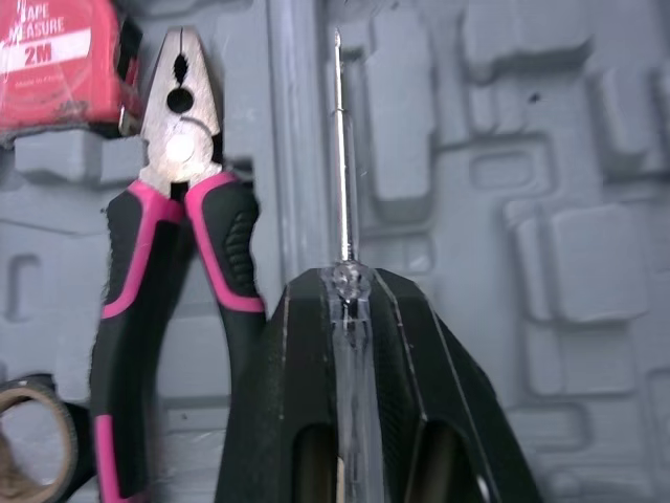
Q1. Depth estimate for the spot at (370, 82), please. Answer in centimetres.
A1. 13.1 centimetres

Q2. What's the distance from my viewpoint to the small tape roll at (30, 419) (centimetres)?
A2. 12.3 centimetres

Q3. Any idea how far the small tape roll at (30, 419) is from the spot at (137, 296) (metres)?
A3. 0.053 metres

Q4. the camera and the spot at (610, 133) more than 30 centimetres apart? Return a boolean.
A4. false

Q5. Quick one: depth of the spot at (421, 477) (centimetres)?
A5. 6.1 centimetres

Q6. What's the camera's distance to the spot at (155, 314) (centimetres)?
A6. 12.6 centimetres

